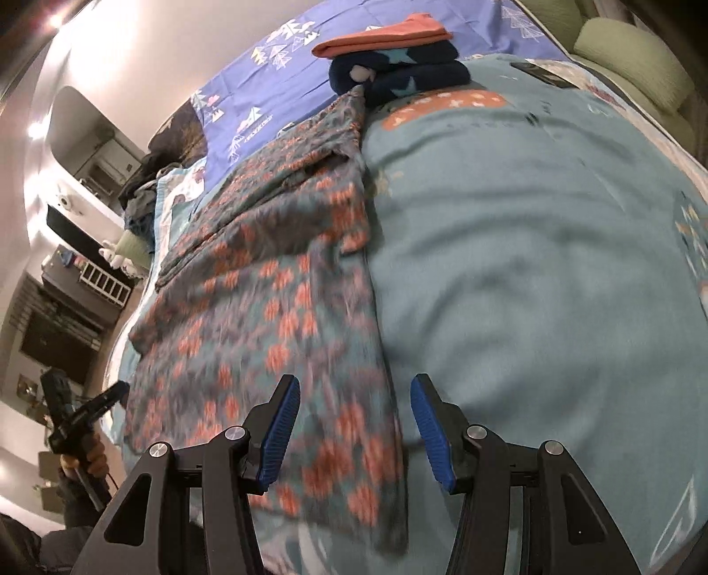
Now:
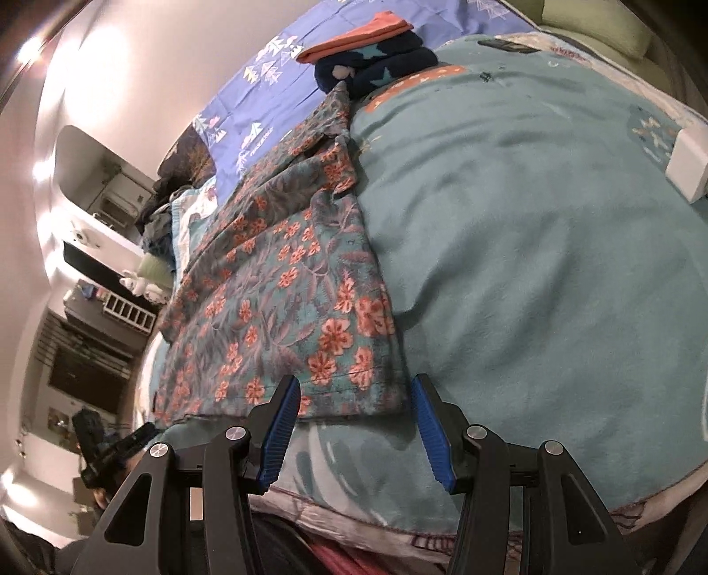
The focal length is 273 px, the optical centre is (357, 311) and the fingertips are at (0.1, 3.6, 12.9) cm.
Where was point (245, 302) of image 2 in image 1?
[225, 364]
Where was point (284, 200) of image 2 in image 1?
[275, 233]
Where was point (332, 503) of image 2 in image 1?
out of view
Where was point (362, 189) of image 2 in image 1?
[375, 250]
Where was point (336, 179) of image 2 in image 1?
[343, 227]
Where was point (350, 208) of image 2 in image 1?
[360, 282]
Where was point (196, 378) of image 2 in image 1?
[169, 417]
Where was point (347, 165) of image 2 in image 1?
[361, 217]
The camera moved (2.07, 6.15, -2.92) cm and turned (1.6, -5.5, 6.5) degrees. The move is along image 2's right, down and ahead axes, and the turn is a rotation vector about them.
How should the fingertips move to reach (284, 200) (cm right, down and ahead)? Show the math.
Match in image 1: (275, 233)
Lens distortion: too large to triangulate
Estimated depth ≈ 24.8 cm
Right of the camera ≈ -7.3 cm
Down from the camera ≈ -11.1 cm
From the fingertips = (right, down, depth) - fingertips = (-7.3, -11.1, 24.8) - (0.1, 3.6, 12.9) = (-7.4, -14.7, 11.9) cm
Between the fingers? no
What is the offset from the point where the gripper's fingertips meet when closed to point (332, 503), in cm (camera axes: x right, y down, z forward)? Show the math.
Match in image 1: out of view, so can't triangulate
Estimated depth ≈ 11.2 cm
Right of the camera ≈ -1.3 cm
Down from the camera ≈ 9.6 cm
From the fingertips = (right, down, depth) - fingertips = (-1.3, 9.6, 11.2) - (0.1, 3.6, 12.9) = (-1.4, 6.0, -1.7) cm
Between the fingers? no
